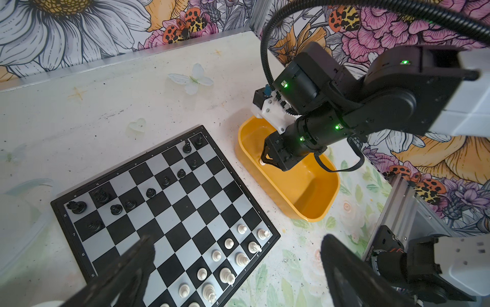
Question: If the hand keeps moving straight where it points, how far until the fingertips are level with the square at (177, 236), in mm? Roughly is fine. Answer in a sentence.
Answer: Moving straight along its axis, the tool tip reaches the level of the square at (177, 236) after 144 mm.

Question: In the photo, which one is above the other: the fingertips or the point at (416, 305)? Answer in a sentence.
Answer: The fingertips appear above the point at (416, 305) in the photo.

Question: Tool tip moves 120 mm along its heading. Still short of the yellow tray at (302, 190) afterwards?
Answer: Yep.

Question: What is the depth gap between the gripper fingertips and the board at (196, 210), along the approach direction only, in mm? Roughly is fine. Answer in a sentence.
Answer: The along-axis distance from the fingertips to the board at (196, 210) works out to 182 mm.

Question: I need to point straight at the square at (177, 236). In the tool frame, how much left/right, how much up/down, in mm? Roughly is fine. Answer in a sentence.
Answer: The alignment correction needed for the square at (177, 236) in the gripper's own frame is 104 mm to the left and 175 mm down.

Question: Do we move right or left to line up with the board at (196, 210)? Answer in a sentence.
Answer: The side of the gripper that the board at (196, 210) is on is the left.

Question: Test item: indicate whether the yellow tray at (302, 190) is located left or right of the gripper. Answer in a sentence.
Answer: Measured against the claw, the yellow tray at (302, 190) lies right.

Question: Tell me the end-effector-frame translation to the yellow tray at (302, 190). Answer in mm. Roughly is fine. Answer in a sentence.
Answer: Using the gripper's own axes, the move from the fingertips to the yellow tray at (302, 190) is 162 mm to the right, 194 mm down and 278 mm forward.

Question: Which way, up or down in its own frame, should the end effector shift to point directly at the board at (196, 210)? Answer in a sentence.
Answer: In the end effector's frame, pointing straight at the board at (196, 210) requires the gripper to move down.

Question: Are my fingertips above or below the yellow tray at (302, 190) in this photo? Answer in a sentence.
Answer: The fingertips appear below the yellow tray at (302, 190) in the photo.

